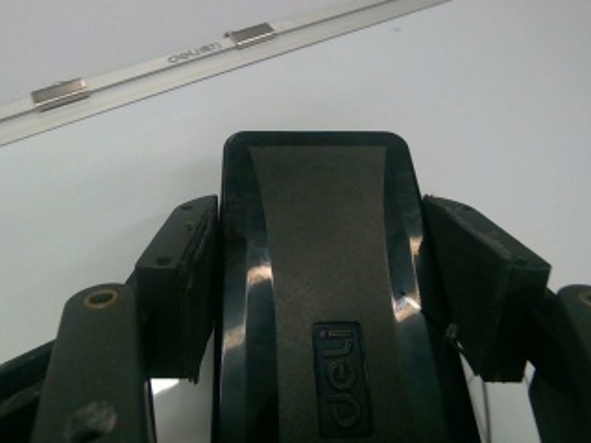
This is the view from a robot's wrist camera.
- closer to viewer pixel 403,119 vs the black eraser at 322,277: the black eraser at 322,277
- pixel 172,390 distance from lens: 9 centimetres
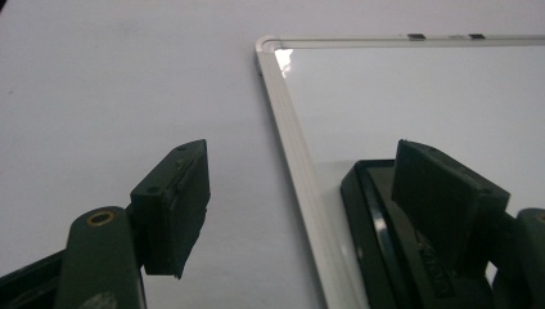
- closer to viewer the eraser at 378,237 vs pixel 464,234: pixel 464,234
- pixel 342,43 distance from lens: 27 centimetres
